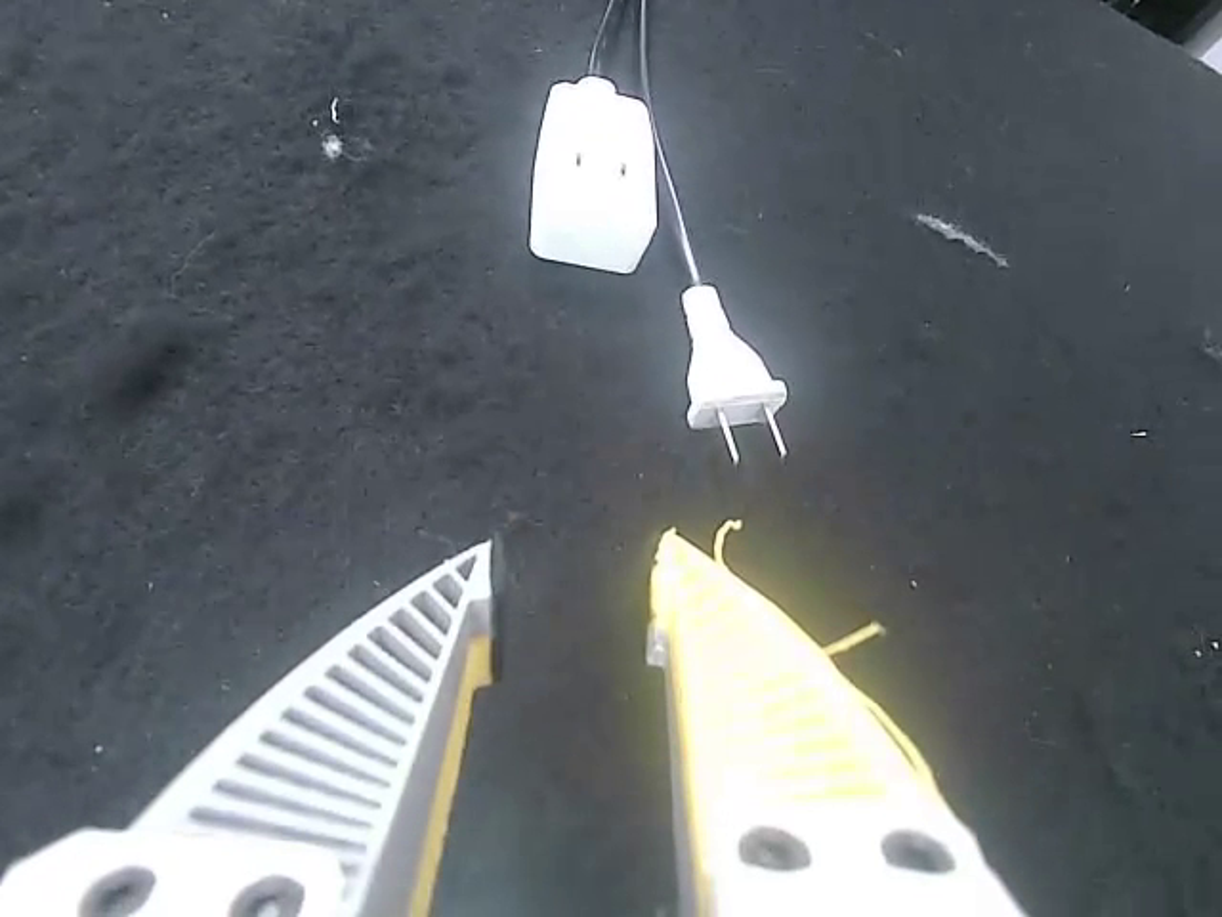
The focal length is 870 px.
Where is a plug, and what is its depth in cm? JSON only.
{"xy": [732, 375], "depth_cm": 21.7}
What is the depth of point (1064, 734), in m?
0.21
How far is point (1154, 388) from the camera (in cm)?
27.0
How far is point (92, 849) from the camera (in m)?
0.07
